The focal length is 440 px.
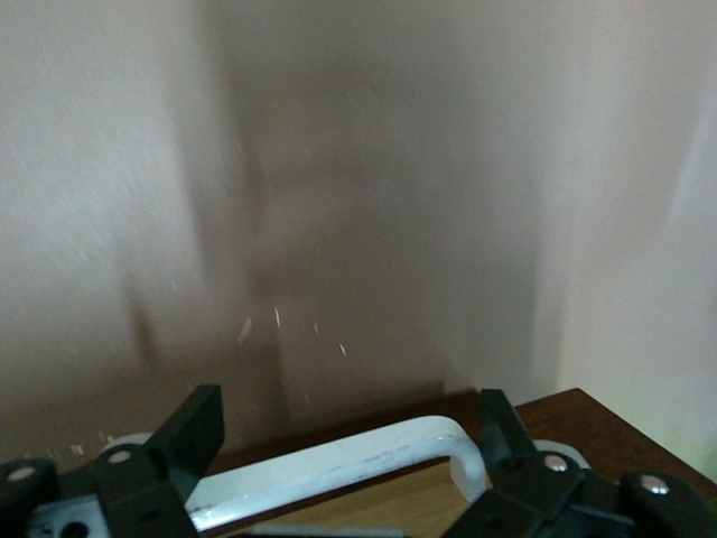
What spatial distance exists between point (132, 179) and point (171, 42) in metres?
0.069

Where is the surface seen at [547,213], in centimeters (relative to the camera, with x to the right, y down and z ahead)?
(12.9, -4.2, 30.0)

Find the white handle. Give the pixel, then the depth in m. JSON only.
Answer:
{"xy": [335, 464], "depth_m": 0.131}

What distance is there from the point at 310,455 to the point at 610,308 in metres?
0.306

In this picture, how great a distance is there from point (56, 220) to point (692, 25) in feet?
1.319

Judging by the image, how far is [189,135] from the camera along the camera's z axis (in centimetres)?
22.1

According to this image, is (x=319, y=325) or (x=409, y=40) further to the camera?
(x=319, y=325)

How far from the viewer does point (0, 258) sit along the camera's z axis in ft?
0.703

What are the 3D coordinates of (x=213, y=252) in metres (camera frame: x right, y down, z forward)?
(-0.084, -0.012, 0.244)

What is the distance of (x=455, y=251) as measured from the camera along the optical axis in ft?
0.950

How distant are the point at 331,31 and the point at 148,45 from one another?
89mm

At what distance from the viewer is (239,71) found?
0.714ft

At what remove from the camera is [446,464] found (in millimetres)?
236

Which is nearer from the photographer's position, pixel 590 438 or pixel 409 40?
pixel 409 40

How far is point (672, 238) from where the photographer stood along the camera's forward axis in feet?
1.127

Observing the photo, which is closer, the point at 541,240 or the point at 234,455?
the point at 234,455

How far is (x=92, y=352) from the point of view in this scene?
0.242 m

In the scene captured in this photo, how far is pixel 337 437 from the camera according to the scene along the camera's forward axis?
30.8cm
